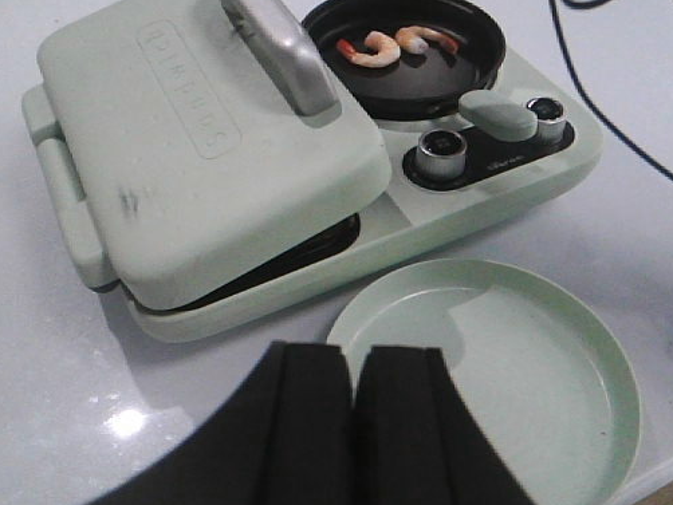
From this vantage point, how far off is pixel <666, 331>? 428 mm, roughly.
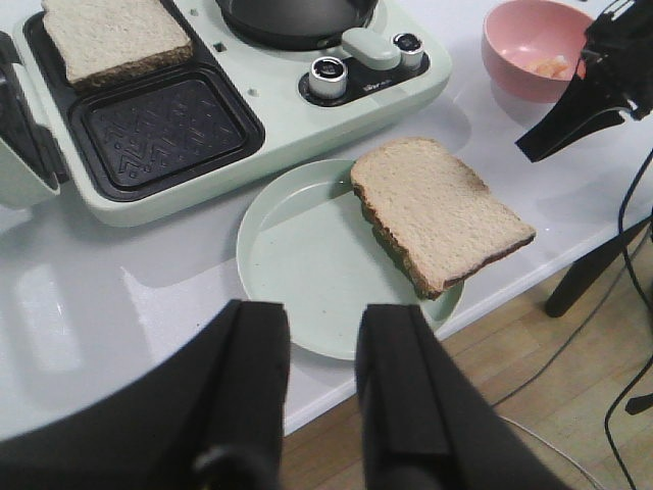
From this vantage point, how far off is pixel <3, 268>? 395 mm, roughly.
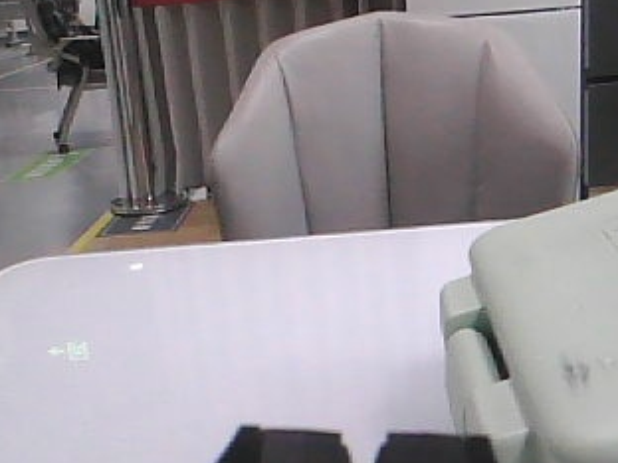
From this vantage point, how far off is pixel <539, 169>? 1245 mm, roughly.
